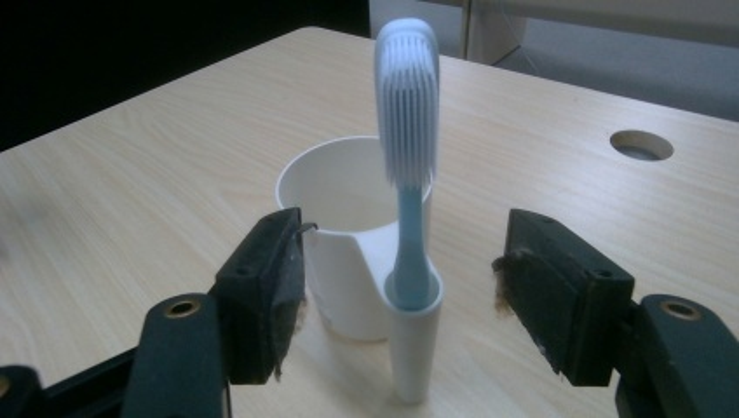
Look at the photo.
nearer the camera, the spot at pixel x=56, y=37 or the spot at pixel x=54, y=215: The spot at pixel x=54, y=215.
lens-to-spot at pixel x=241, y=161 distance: 0.371 meters.
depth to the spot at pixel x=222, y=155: 0.381 meters.
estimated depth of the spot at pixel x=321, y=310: 0.218 meters.
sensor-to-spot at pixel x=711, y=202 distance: 0.275 meters.
